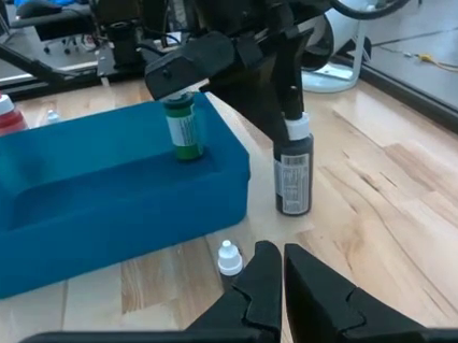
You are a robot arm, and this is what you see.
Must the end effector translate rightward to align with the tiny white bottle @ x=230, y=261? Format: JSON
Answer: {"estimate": false}
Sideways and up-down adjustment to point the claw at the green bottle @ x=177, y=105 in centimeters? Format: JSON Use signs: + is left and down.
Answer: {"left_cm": 8.7, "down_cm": -1.3}
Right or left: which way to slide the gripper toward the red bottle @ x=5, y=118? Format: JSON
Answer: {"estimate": "left"}
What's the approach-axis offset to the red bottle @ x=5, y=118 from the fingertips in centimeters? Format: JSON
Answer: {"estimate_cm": 30.3}
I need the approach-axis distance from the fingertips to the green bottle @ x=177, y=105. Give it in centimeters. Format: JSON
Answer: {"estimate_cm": 29.6}
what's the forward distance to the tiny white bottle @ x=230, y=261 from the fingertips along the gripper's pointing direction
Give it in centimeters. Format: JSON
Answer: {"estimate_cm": 12.2}
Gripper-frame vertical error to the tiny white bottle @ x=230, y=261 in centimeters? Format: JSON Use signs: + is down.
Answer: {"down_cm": 7.7}
